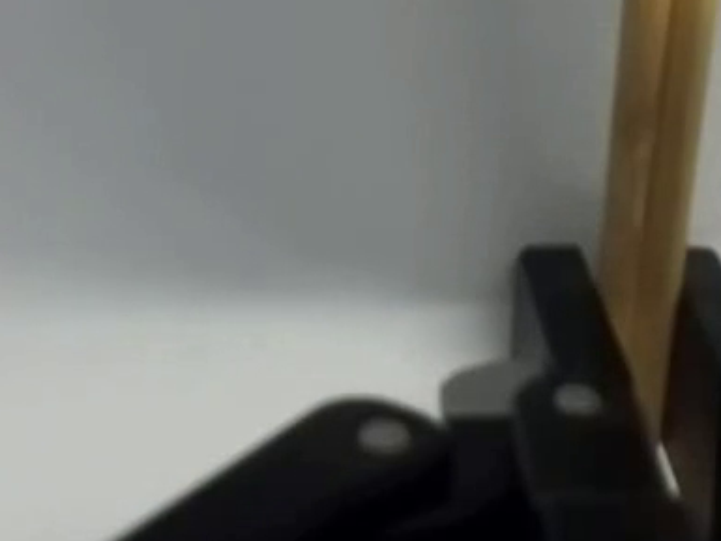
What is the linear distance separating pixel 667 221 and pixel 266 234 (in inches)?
1.85

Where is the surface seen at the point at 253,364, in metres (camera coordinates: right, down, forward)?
(-0.013, 0.011, 0.169)

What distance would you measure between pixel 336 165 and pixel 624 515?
0.229 ft

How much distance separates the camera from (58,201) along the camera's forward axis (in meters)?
0.16

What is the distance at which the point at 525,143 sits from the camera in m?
0.16

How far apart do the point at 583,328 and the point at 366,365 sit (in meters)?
0.04

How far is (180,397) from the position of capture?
0.17 metres

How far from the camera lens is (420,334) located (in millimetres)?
170

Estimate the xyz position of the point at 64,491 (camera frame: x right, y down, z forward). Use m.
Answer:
(-0.037, 0.027, 0.173)

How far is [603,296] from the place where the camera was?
0.16 m

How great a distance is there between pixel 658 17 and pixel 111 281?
7.0cm

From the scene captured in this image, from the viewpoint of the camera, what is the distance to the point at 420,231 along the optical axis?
16.6cm

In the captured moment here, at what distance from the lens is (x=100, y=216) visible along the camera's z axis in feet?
0.53

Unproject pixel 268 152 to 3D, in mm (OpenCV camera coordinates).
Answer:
(-11, -14, 160)

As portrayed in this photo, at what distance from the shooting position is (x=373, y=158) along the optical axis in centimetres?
16.2

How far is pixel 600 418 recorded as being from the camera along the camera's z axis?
0.13 meters
